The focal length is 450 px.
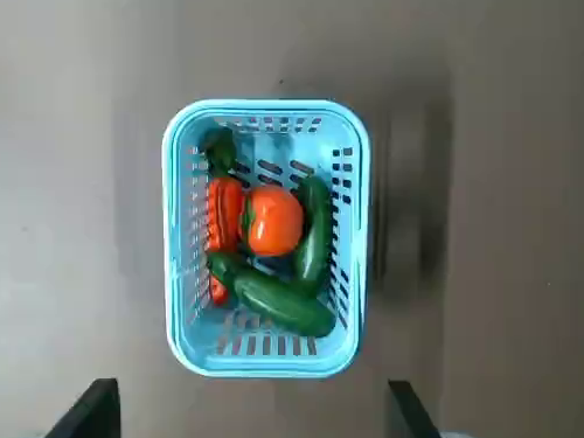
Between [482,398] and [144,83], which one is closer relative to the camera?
[144,83]

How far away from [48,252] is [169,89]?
27.0 centimetres

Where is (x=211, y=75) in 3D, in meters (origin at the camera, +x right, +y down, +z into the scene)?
(-0.100, -0.179, 0.565)

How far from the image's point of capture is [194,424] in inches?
24.63

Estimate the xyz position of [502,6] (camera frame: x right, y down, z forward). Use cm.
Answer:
(25.8, -26.0, 56.0)

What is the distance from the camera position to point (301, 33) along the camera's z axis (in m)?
0.560

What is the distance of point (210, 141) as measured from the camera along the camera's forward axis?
1.742ft

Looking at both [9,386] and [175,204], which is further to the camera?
[9,386]

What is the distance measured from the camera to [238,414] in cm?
62.5

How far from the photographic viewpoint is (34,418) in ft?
2.034

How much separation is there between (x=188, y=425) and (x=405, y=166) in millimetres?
464

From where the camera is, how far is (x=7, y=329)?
23.70 inches

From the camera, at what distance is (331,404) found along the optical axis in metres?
0.625

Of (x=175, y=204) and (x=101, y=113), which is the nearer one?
(x=175, y=204)

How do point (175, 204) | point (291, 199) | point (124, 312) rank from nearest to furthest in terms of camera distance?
point (175, 204) → point (291, 199) → point (124, 312)

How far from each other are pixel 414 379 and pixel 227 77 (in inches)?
18.60

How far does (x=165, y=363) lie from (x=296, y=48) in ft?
1.479

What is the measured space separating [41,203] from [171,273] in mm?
261

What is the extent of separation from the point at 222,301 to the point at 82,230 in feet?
0.686

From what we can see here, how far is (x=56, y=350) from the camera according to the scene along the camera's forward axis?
0.608m

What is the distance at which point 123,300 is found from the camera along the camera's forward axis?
1.970 ft

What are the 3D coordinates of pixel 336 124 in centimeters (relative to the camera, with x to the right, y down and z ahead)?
(4.4, -9.4, 45.1)

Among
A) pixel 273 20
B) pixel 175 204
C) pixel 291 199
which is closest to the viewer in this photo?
pixel 175 204
